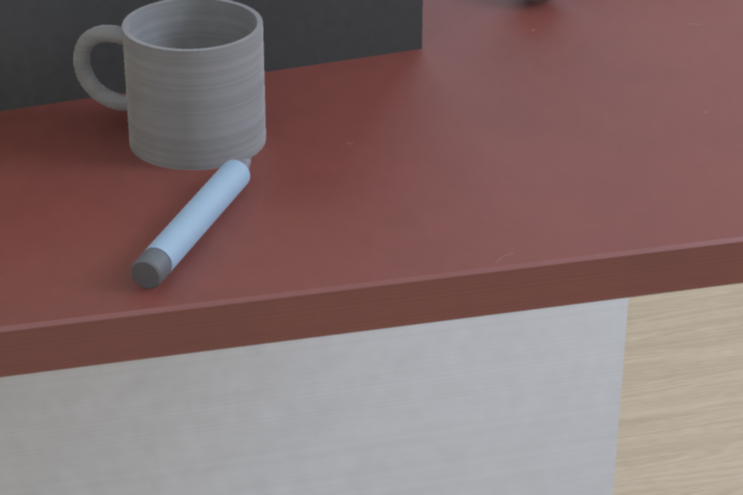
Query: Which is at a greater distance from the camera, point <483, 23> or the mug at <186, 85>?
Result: The farther one is point <483, 23>.
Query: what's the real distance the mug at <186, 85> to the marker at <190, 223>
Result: Roughly 103 mm in a straight line.
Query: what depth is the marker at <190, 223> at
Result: Maybe 1023 mm.
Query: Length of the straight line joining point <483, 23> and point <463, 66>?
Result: Estimated: 74 mm.
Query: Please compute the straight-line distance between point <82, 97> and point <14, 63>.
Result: That's roughly 50 mm.
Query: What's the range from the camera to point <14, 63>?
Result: The depth is 1172 mm.
